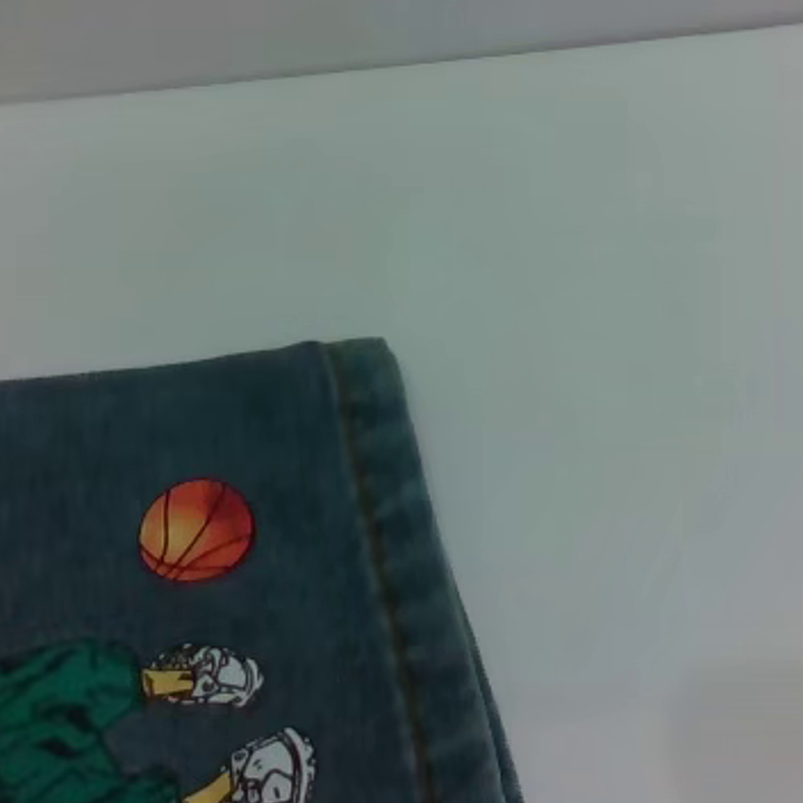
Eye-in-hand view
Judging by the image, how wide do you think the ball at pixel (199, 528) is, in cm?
Roughly 2.8 cm.
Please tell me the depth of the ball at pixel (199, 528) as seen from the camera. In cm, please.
Roughly 33.4 cm.
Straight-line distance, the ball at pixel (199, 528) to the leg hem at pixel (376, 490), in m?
Roughly 0.044 m.
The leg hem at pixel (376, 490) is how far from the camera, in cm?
Roughly 33.8 cm.
